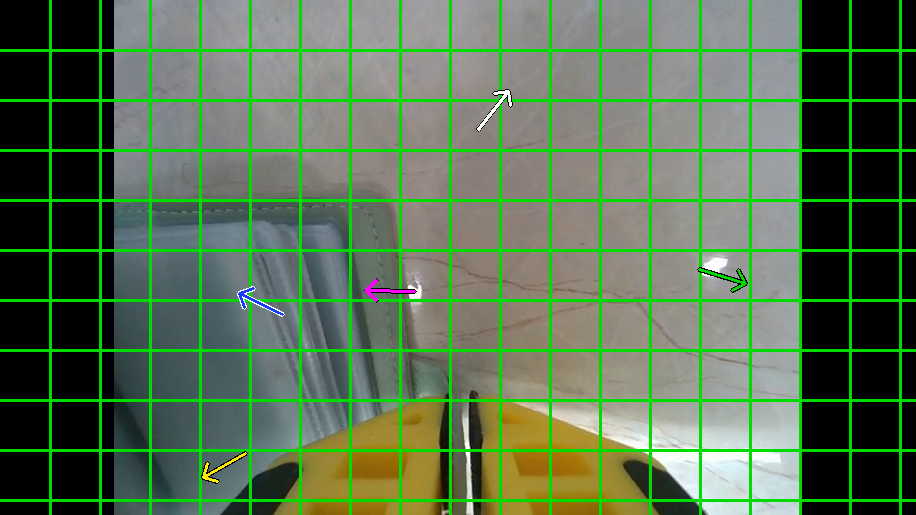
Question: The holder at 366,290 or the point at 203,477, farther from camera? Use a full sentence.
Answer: Comparing how far the holder at 366,290 and the point at 203,477 are from the camera, the farther is the point at 203,477.

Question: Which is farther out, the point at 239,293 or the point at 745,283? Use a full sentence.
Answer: Between the point at 239,293 and the point at 745,283, the more distant from the lens is the point at 239,293.

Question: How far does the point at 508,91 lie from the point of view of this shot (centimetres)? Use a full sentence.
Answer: The estimated depth of the point at 508,91 from the camera is 7.4 cm.

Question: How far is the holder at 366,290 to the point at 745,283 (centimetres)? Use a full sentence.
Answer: The point at 745,283 lies at a distance from the holder at 366,290 of about 7.6 cm.

